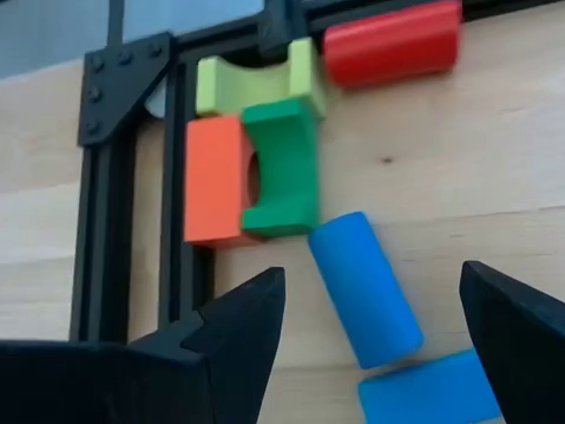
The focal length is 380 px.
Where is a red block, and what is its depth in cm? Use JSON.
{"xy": [392, 41], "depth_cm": 17.9}
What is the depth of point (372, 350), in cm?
15.6
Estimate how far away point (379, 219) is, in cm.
19.3
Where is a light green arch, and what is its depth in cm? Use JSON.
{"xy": [257, 80], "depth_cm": 19.9}
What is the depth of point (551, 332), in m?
0.067
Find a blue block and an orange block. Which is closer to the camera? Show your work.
Blue block: at (427, 389), depth ≈ 15.7 cm
Orange block: at (214, 176), depth ≈ 18.7 cm
Compare the depths: 15.7 < 18.7
Answer: blue block
